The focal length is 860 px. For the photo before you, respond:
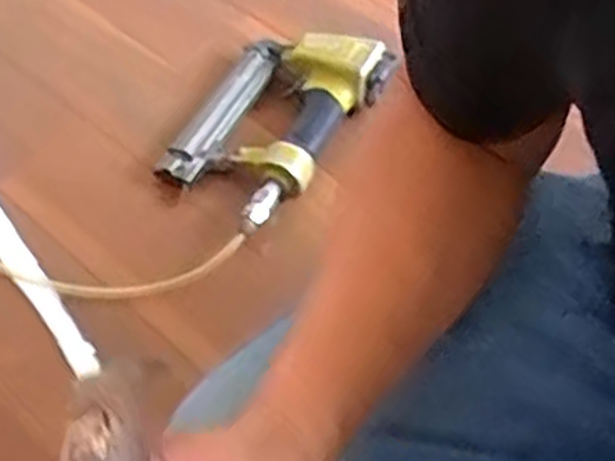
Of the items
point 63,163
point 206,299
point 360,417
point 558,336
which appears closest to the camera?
point 360,417

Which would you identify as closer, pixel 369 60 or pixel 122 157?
pixel 369 60

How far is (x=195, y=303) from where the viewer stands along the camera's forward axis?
95.1 cm

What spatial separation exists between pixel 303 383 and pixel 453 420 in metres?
0.152

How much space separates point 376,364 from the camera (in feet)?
1.399

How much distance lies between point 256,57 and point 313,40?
0.071 m

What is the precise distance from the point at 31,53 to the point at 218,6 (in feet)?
1.435

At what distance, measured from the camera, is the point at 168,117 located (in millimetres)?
1487

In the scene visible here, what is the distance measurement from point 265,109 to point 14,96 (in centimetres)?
49.3

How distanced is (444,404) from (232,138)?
46.6 centimetres

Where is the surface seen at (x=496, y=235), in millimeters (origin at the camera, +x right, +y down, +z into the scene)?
(105, 3, 479)

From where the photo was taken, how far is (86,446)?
0.923 ft

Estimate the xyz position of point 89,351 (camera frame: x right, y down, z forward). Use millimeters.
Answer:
(-192, 107, 747)

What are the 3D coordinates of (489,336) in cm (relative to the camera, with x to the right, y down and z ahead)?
(10.9, 6.4, 51.7)

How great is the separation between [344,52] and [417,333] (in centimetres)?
52.7

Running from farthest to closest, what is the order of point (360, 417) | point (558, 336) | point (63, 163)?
point (63, 163) → point (558, 336) → point (360, 417)

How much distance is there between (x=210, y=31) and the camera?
1.563 m

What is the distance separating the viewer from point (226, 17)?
1.599m

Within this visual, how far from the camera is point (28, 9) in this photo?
126.1 cm

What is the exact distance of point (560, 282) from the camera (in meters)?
0.521

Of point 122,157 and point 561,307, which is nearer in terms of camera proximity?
point 561,307

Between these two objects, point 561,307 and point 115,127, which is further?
point 115,127

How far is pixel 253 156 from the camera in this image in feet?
2.820
